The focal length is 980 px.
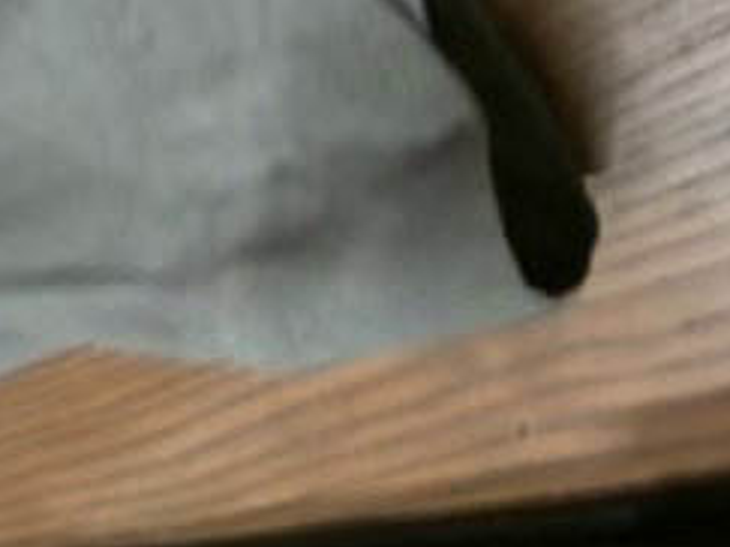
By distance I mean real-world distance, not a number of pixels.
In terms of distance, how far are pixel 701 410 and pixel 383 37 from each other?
98 mm

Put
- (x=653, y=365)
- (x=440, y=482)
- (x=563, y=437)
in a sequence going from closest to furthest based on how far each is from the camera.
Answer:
(x=653, y=365) < (x=563, y=437) < (x=440, y=482)

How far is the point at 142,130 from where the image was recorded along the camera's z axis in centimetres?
15.7

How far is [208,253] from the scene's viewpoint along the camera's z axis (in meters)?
0.157

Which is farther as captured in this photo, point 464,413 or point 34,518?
point 34,518

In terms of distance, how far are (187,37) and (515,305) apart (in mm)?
60

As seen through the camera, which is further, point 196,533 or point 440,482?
point 196,533

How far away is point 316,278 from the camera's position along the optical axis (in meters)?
0.145

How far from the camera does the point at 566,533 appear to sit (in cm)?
20.0

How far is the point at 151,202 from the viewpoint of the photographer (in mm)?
162

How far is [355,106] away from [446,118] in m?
0.013

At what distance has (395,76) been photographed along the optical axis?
0.130 m

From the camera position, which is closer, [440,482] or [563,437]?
[563,437]

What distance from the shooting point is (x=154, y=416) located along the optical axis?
260 millimetres

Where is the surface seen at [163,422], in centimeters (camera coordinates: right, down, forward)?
(-5.5, 4.1, 26.2)

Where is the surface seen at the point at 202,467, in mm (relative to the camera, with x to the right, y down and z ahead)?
(-46, 54, 271)

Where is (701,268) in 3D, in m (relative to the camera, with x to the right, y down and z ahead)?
(0.051, -0.001, 0.166)

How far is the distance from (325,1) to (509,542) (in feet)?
0.372

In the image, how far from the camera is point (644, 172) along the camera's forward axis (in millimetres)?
157

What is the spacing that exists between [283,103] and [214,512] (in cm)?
17.9

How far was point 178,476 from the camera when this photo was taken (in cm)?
28.1

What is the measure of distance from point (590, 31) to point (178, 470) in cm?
18.3

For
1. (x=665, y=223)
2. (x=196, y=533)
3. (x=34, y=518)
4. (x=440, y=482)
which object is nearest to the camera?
(x=665, y=223)
